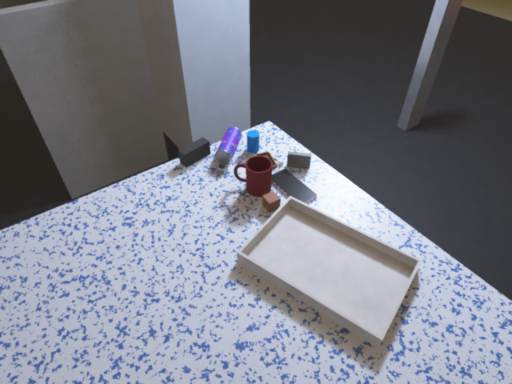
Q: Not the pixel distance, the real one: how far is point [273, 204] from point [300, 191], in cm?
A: 10.7
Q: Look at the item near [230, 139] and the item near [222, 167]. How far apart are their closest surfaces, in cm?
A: 1.1
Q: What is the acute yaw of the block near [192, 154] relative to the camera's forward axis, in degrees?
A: 45
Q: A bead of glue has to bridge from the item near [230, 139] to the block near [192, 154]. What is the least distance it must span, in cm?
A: 2.7
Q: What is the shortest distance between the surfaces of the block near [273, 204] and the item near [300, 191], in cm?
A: 3.9
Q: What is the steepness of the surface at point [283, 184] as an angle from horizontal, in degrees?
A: 1
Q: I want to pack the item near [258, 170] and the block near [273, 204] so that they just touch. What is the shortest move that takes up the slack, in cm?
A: 2.5
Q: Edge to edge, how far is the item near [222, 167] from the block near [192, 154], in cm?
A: 7.0
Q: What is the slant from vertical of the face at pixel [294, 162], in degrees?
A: 0
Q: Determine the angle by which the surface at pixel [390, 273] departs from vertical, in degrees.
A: 90
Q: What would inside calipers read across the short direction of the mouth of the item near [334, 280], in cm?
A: 21.9
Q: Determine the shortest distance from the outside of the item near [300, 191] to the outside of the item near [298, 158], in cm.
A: 1.9
